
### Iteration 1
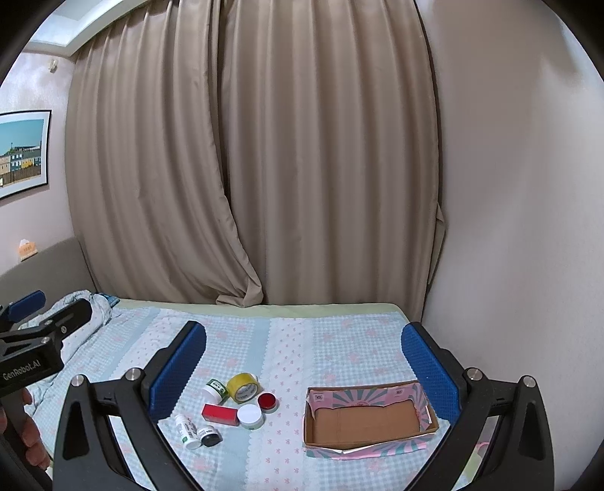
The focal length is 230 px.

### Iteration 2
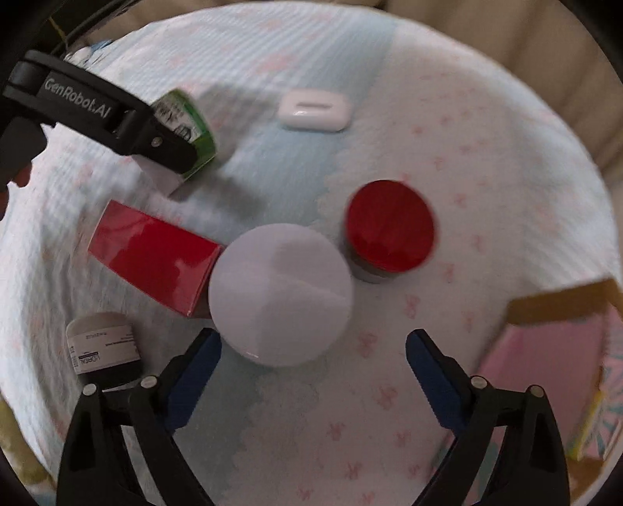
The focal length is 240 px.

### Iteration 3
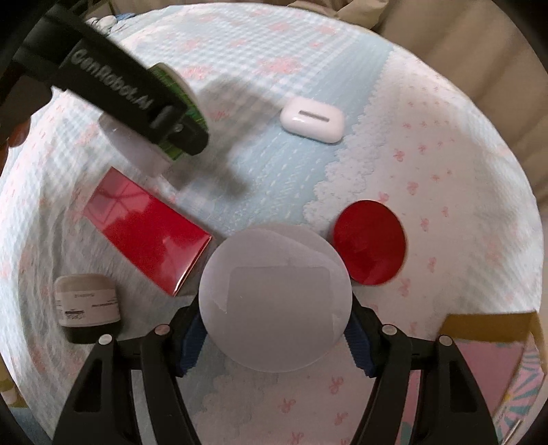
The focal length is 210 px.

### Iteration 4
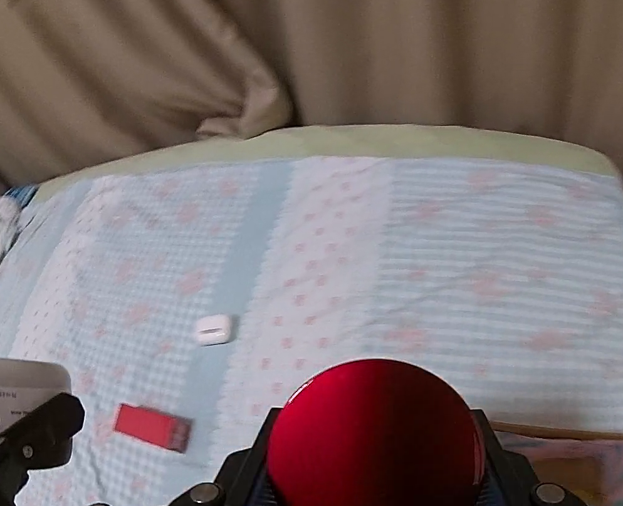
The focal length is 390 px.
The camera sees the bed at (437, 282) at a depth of 47.1 cm.
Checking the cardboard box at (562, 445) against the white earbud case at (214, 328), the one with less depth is the cardboard box.
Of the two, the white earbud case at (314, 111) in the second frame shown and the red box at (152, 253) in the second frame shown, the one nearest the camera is the red box.
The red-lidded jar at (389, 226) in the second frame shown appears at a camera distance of 11.4 cm.
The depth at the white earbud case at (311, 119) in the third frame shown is 16.0 cm.
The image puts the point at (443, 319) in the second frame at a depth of 13.2 cm.
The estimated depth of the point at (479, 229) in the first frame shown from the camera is 60.5 cm.
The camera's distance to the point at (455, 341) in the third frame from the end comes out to 12.9 cm.
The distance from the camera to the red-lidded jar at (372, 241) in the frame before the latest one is 12.1 cm.
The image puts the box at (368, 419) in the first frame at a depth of 50.0 cm.
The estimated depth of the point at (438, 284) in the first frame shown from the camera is 91.3 cm.
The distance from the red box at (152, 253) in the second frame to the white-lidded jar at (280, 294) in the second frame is 7.4 cm.
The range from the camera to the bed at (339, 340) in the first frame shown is 82.5 cm.
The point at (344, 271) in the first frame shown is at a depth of 104.5 cm.
